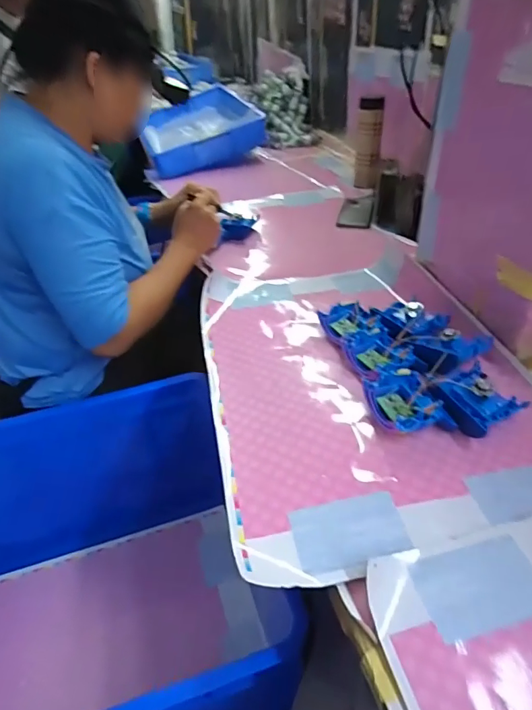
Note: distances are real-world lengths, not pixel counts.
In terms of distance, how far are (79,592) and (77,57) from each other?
0.94 meters

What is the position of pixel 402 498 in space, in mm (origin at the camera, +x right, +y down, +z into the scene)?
(140, 148, 476)

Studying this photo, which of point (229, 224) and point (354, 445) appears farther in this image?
point (229, 224)

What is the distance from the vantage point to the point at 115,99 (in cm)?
74.7

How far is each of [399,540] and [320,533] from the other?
7.6 centimetres

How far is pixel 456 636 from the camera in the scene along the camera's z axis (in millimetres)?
379

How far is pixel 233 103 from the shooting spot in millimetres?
1782

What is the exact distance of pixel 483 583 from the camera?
40.2 cm

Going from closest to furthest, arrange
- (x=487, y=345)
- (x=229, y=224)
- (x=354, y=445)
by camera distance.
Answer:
(x=354, y=445)
(x=487, y=345)
(x=229, y=224)

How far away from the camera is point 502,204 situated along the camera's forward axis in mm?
574

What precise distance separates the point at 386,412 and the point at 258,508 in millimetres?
185

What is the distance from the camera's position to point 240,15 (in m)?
2.24

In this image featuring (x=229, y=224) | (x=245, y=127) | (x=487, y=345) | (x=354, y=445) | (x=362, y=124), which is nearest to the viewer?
(x=354, y=445)

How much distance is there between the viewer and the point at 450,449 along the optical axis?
52.7cm

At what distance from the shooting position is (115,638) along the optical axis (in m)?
0.83

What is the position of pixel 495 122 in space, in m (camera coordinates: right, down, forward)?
(0.268, -0.272, 0.540)

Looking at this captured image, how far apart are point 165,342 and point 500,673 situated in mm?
833

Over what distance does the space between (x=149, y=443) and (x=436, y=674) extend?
65.8 cm

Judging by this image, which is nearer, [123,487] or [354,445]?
[354,445]

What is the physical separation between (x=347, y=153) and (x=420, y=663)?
61.09 inches

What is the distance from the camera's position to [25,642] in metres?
0.82

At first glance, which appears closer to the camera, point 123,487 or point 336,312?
point 336,312

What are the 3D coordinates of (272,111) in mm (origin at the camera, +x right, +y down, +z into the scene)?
(23, -894, 1696)
